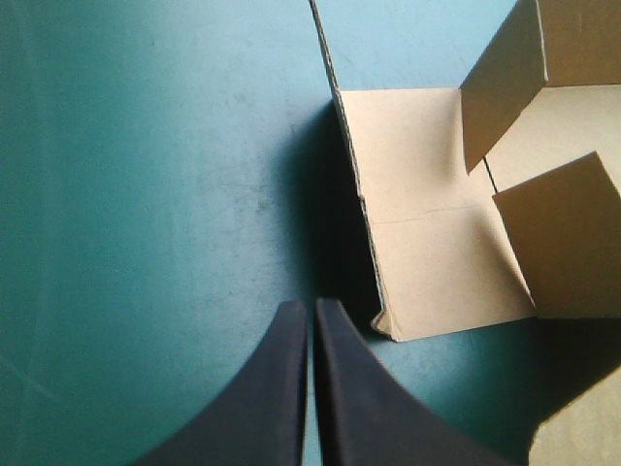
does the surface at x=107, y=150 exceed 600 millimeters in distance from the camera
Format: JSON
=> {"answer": false}
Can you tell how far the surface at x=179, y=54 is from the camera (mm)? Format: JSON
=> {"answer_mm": 341}
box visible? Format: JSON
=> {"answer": true}
